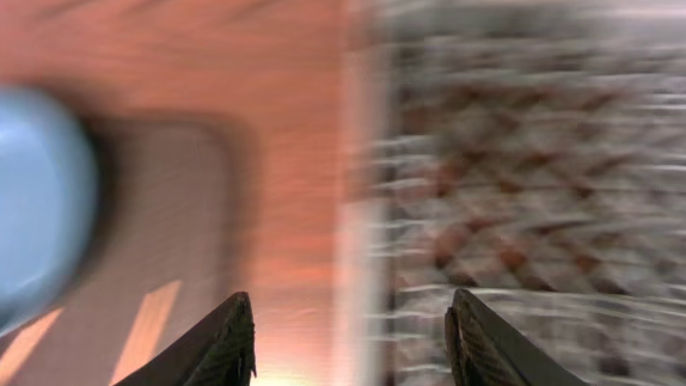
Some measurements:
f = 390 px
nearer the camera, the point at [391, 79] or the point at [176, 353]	the point at [176, 353]
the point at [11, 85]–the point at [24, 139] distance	7.3 cm
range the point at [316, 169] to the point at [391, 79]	10.0 cm
